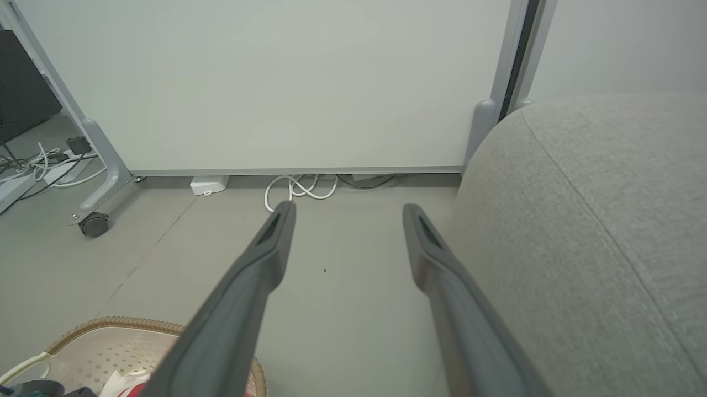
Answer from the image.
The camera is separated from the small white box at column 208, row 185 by 0.774 metres.
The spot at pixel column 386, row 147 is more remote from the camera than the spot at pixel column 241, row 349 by 0.580 metres.
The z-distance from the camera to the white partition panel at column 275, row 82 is 0.567 metres.
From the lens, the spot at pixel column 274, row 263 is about 0.082 metres away.
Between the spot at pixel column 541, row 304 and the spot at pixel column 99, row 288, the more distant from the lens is the spot at pixel column 99, row 288.
